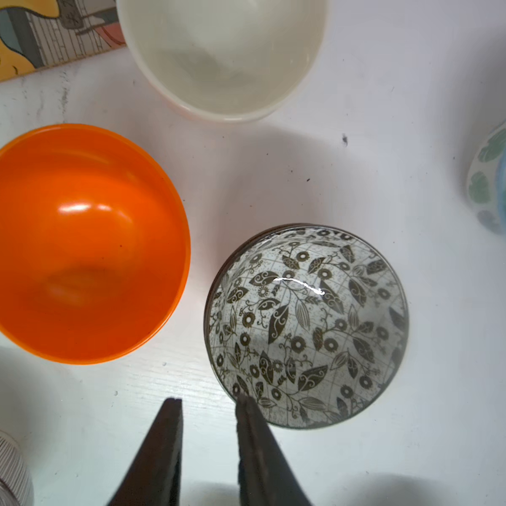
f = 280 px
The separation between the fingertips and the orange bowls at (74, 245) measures 5.5 inches.
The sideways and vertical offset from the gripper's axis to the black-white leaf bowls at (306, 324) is 2.8 inches right and 2.1 inches down.
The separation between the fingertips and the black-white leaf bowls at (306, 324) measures 5.4 inches.
